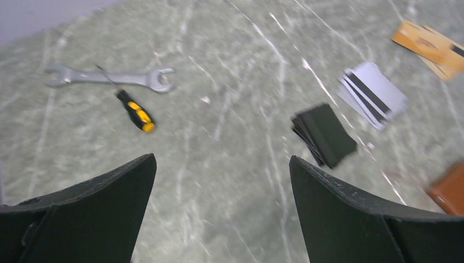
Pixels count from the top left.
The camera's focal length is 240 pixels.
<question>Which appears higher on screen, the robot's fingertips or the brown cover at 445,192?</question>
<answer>The robot's fingertips are higher in the picture.</answer>
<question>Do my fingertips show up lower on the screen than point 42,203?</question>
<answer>No.</answer>
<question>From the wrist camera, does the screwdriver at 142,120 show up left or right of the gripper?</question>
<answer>Left, I think.</answer>
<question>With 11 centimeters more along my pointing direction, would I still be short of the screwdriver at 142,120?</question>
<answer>Yes.</answer>
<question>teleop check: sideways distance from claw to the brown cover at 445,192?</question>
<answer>28.8 centimeters to the right, roughly.</answer>
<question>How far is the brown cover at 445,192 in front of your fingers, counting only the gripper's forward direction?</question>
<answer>Roughly 5.6 centimeters.</answer>
